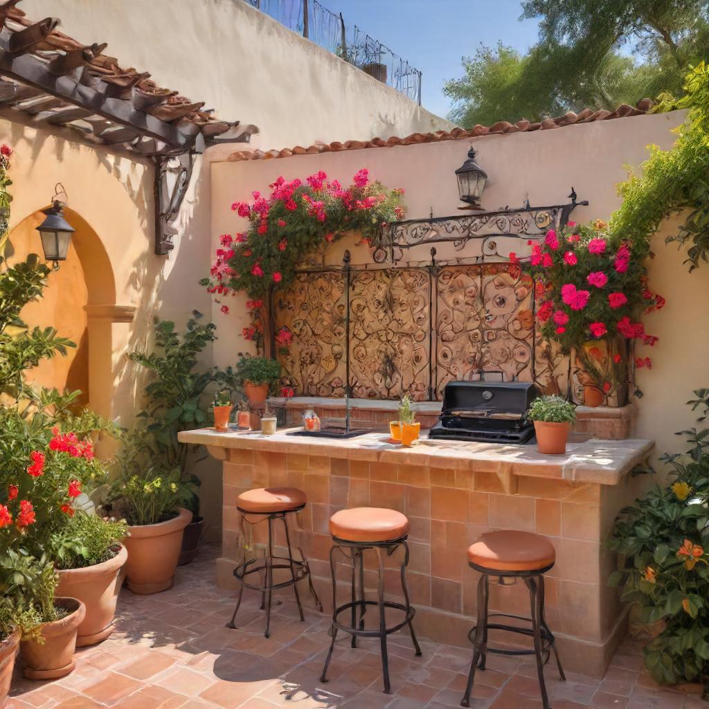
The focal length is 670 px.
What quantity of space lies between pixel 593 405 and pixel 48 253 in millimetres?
4184

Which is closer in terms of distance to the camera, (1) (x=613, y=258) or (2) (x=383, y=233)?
(1) (x=613, y=258)

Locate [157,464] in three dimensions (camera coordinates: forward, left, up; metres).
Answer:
(6.16, 1.82, -1.02)

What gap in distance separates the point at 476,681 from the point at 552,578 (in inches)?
31.2

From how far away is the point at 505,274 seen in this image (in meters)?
5.58

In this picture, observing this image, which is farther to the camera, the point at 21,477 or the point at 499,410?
the point at 499,410

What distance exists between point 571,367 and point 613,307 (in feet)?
2.36

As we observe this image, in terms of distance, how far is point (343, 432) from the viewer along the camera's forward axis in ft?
17.5

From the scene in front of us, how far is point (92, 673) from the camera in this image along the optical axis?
4160 millimetres

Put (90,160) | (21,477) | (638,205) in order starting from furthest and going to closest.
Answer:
(90,160) → (638,205) → (21,477)

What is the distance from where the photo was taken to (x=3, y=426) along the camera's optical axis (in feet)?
13.8

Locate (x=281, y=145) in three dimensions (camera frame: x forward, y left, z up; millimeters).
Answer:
(8172, 894, 2563)

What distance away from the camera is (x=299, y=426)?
19.8 feet

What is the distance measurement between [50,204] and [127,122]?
88 centimetres

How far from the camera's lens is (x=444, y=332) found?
19.1 feet

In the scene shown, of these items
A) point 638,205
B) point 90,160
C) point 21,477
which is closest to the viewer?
point 21,477

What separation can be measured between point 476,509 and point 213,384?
3.29 meters

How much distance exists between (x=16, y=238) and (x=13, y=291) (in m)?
1.45

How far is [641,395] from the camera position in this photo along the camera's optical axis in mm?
4992

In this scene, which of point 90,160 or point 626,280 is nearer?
point 626,280

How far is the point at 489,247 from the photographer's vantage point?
560cm

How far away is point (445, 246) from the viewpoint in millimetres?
5793

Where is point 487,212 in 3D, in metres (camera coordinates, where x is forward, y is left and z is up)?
(5.59, -1.11, 1.19)
